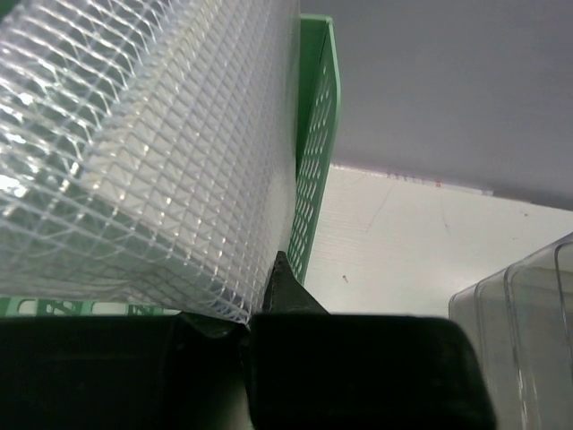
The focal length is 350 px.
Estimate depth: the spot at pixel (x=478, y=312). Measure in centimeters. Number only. 37.9
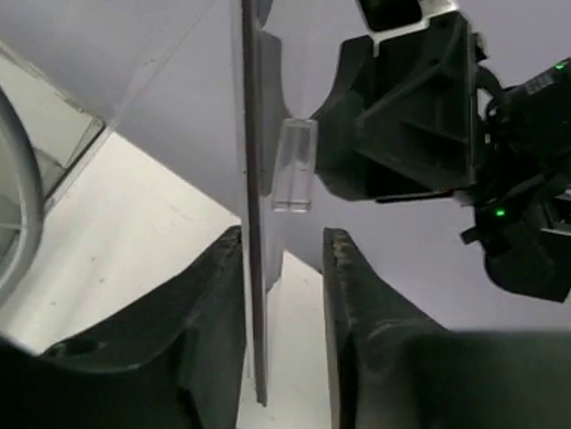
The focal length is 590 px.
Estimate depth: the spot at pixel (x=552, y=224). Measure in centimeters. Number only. 39.2
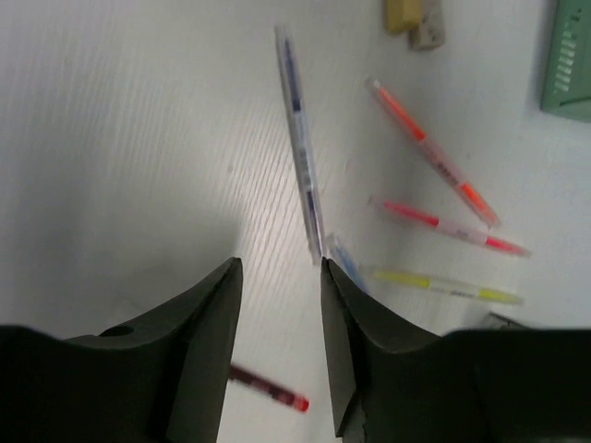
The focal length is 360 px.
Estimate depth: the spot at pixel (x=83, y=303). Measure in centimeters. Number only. 20.6
